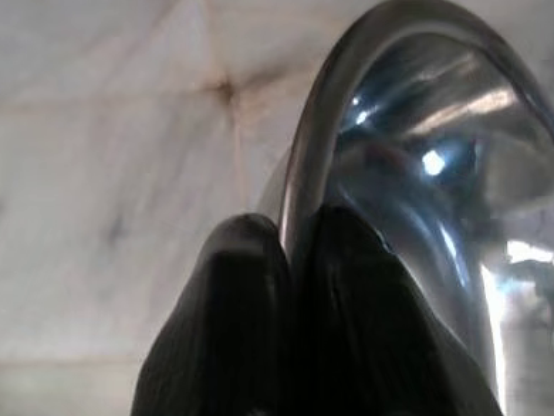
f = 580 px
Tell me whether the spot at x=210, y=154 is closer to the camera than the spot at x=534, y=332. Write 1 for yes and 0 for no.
0

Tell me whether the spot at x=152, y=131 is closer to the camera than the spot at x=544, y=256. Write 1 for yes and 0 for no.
0

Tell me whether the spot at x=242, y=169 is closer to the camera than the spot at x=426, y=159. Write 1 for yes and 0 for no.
0

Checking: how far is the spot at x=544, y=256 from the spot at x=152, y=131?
approx. 23.2 inches

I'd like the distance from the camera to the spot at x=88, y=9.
approx. 30.4 inches

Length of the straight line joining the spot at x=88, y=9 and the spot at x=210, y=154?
approx. 11.0 inches

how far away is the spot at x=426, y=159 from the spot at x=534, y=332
approx. 3.0 inches

